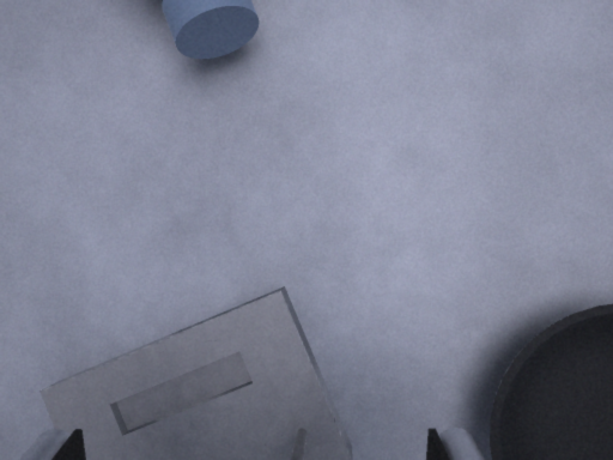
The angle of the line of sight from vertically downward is 5°.
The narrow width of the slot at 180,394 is 13 mm.
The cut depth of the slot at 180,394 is 4 mm.
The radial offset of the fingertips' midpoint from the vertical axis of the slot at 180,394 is 48 mm.
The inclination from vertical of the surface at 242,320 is 90°.
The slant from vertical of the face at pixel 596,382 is 90°.
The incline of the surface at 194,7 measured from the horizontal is 9°.
